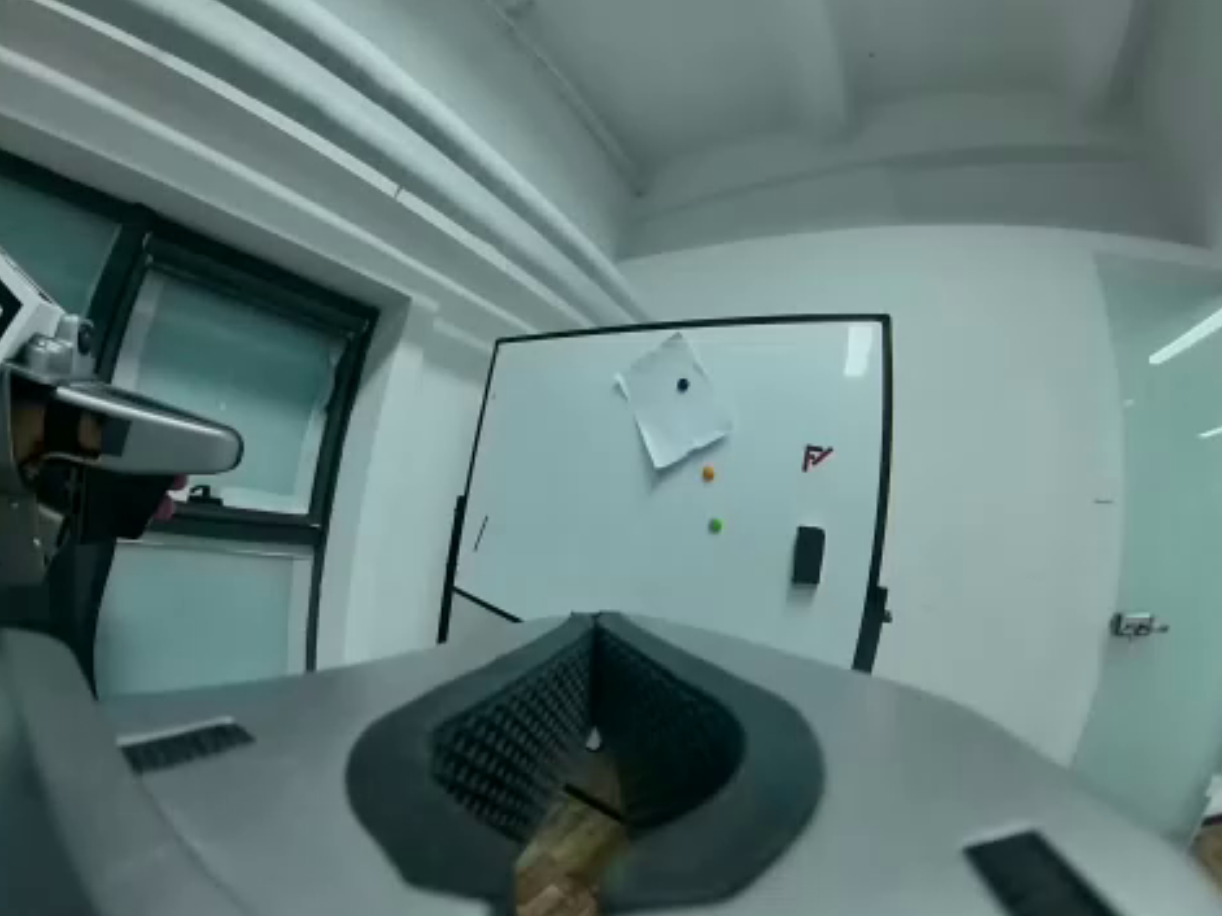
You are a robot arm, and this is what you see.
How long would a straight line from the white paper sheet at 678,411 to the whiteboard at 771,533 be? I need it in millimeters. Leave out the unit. 359
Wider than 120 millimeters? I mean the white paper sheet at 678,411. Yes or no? yes
